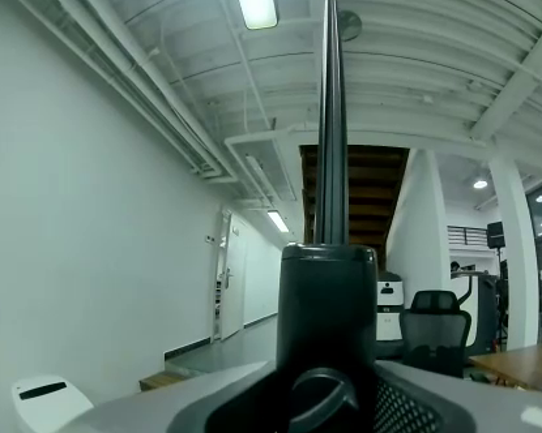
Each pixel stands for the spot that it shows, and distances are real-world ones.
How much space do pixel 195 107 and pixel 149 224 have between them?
1191 millimetres

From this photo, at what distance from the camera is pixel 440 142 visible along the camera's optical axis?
1472mm

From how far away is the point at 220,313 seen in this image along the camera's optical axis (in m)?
2.705

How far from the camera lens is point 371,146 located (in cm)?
198.9

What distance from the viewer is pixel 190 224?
8.012 feet

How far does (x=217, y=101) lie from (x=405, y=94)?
170.8 cm

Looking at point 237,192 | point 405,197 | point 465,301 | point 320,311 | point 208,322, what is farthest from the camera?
point 237,192

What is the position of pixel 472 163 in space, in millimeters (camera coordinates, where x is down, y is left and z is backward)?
(-909, -2681, -1901)

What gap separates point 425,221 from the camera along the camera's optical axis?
5.207ft

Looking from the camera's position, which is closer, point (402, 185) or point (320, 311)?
point (320, 311)

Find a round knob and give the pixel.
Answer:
(321,404)

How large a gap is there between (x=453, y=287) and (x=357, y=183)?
1.625 metres

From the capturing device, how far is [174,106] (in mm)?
1580

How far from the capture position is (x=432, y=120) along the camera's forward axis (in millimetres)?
1489

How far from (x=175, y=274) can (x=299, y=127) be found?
1991mm

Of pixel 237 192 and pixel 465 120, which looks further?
pixel 237 192

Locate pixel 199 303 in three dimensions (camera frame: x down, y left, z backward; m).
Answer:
(1.090, 0.976, -2.407)

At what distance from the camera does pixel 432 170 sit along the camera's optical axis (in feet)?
5.045
